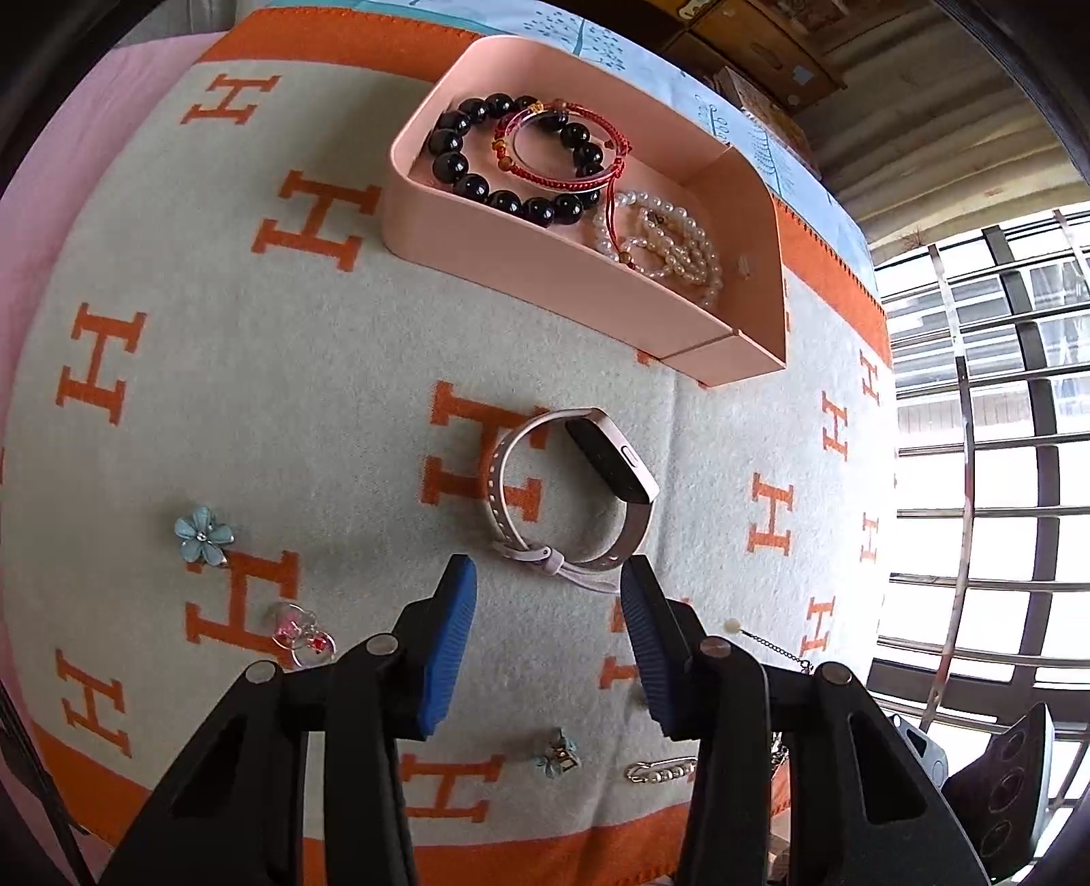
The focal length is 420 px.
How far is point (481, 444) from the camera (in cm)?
15.4
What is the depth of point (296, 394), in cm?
12.7
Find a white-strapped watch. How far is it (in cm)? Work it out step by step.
Position in the image: (592, 429)
Edge pixels: (540, 569), (601, 410)
Size in pixels = sqrt((601 - 540)^2 + (569 - 410)^2) = 170 px
Actual size: about 6.0 cm
Distance from the camera = focal length * actual size / size in pixels = 420 * 6.0 / 170 = 14.8 cm
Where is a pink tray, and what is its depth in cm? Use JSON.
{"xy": [554, 268], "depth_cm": 13.7}
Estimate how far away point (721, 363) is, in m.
0.174
